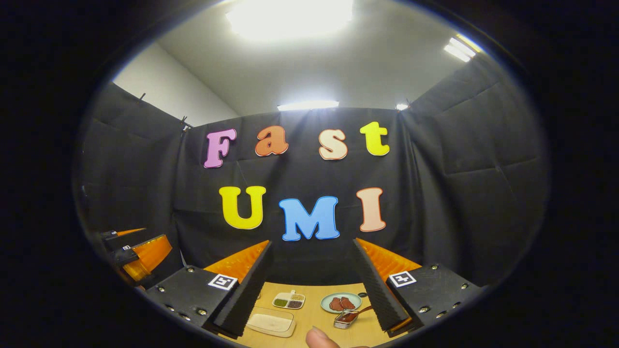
Farther one, the point at [198, 245] or the point at [378, 68]? Reply in plain English.
Of the point at [198, 245] and the point at [378, 68], the more remote from the camera is the point at [378, 68].
Which is farther from the spot the photo was taken from, the point at [315, 71] or the point at [428, 223]? Reply in plain English.
Of the point at [315, 71] and the point at [428, 223], the more remote from the camera is the point at [315, 71].
Hey, which is nearer the camera, the point at [362, 79] or the point at [201, 247]? Reply in plain English.
Comparing how far the point at [362, 79] and the point at [201, 247] are from the camera, the nearer is the point at [201, 247].
Depth of the point at [195, 115] from the viewer? (in m) Reply in plain English.
In camera coordinates, the point at [195, 115] has a depth of 1.81 meters.
